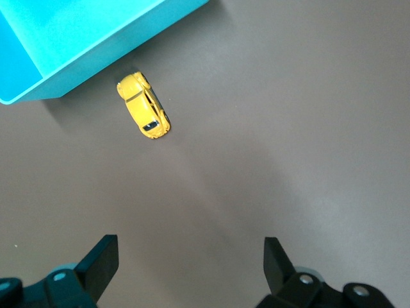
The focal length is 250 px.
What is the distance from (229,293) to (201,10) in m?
0.488

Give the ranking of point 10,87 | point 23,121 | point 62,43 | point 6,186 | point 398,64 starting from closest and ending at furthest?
point 10,87 < point 398,64 < point 62,43 < point 23,121 < point 6,186

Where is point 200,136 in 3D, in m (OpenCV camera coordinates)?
(-0.011, -0.033, 0.409)

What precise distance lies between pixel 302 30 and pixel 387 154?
23.6cm

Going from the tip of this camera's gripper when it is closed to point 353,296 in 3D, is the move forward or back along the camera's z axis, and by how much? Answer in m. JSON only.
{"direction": "back", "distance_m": 0.071}

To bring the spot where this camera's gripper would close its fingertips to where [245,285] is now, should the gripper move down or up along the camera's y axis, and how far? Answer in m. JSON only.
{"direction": "down", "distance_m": 0.176}

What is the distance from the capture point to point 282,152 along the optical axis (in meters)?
0.403

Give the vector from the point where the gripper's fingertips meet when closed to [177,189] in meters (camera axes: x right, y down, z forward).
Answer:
(-0.041, -0.005, 0.266)

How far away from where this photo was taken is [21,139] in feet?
1.427

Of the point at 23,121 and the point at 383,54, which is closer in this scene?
the point at 383,54

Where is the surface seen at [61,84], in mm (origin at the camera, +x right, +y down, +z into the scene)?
(-214, -107, 363)

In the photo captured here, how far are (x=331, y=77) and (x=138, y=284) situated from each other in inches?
19.56

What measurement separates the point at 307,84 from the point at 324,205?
0.201 m

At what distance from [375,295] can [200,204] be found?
348 mm

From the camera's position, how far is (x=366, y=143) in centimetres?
38.9

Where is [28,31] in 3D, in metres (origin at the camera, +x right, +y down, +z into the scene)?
(-0.287, -0.202, 0.396)

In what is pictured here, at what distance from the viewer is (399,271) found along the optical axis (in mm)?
427

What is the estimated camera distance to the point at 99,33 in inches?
15.32

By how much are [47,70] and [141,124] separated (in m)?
0.189

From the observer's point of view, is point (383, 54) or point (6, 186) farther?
point (6, 186)

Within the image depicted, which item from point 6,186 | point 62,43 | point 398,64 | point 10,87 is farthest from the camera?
point 6,186

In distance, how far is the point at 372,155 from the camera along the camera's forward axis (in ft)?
1.285

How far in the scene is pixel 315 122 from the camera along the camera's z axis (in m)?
0.389

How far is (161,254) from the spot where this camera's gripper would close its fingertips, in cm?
32.5

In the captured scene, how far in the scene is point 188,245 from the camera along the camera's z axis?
1.476 ft

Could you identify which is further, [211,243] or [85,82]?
[211,243]

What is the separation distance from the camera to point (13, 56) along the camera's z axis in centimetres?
37.3
